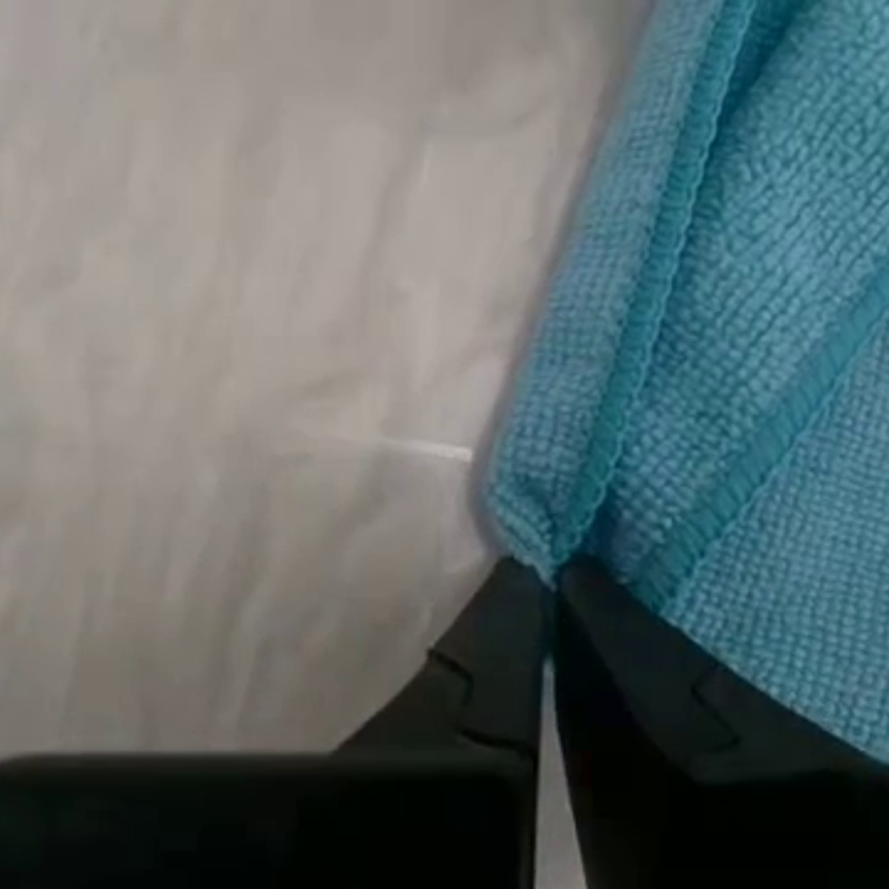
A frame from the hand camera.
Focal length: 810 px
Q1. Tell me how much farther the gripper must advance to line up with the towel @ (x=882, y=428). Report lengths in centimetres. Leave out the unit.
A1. 1.5

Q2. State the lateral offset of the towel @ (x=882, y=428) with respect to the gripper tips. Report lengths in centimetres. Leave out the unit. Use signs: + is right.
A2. 4.9

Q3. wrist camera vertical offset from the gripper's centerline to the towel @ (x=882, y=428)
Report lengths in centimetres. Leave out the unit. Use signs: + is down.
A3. -1.7

